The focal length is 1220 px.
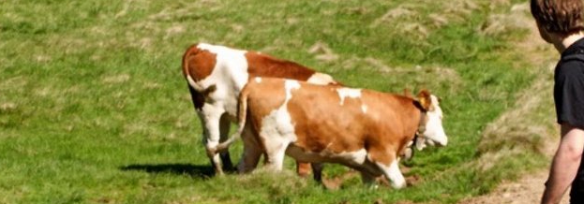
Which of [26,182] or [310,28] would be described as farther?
[310,28]

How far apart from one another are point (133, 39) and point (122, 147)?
9.63 m

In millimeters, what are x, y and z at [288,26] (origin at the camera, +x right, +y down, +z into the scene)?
(-100, -1981, 32125)

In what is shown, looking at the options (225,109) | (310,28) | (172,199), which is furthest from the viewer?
(310,28)

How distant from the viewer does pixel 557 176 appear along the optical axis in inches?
274

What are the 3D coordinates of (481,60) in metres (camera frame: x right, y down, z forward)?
(4.49, -0.99, 29.03)

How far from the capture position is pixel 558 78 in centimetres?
700

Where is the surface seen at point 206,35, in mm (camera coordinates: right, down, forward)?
(-2169, -1702, 31045)

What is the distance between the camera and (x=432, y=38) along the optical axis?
1216 inches

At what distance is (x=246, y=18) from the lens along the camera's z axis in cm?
3353

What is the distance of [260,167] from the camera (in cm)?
1754

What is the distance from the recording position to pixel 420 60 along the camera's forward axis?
2892 cm

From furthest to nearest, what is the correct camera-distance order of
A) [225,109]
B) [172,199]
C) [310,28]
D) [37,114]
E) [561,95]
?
[310,28] > [37,114] > [225,109] > [172,199] > [561,95]

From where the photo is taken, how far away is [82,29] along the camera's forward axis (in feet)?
103

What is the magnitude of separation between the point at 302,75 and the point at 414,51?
11.0m

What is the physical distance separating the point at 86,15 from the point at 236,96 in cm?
1527

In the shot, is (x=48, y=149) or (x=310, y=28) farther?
(x=310, y=28)

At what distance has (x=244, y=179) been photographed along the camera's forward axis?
16.8 meters

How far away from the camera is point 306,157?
1738 centimetres

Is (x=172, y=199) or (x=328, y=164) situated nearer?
(x=172, y=199)

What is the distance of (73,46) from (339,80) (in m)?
6.77

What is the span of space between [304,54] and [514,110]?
807 centimetres

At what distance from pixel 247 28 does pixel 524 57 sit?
7.35 meters
